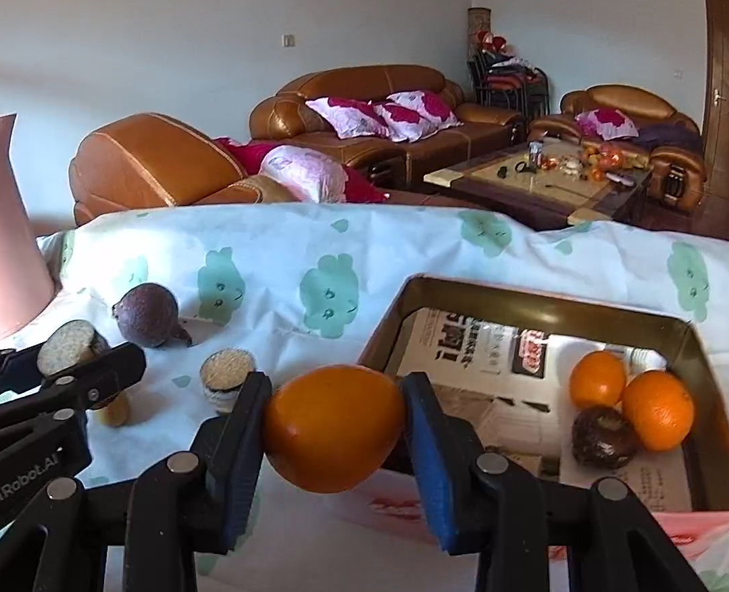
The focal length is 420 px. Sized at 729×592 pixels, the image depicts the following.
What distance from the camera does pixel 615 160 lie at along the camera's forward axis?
169.8 cm

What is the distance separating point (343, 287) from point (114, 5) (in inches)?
92.93

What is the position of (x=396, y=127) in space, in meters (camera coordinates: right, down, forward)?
(0.213, -1.039, 2.426)

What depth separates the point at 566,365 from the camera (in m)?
0.25

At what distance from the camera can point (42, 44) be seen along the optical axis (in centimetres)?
131.9

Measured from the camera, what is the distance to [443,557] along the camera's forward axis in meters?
0.15

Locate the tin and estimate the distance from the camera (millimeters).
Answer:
(686, 352), 208 millimeters

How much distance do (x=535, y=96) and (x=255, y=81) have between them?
2678mm

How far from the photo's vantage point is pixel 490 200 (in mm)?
1467

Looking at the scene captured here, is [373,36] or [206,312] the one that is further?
[373,36]

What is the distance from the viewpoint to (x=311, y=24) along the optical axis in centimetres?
249.4

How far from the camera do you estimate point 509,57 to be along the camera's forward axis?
133.94 inches

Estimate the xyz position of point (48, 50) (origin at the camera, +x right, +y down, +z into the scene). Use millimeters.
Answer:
(-1582, -1236, 1360)

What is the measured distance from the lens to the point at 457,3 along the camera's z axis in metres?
3.49

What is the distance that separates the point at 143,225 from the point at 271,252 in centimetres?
14.4

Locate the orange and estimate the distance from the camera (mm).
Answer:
(334, 424), 99 mm

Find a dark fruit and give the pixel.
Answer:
(605, 436)

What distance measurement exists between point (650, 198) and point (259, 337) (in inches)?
129.32

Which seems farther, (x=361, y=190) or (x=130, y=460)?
(x=361, y=190)

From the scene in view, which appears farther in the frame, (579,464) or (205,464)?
(579,464)
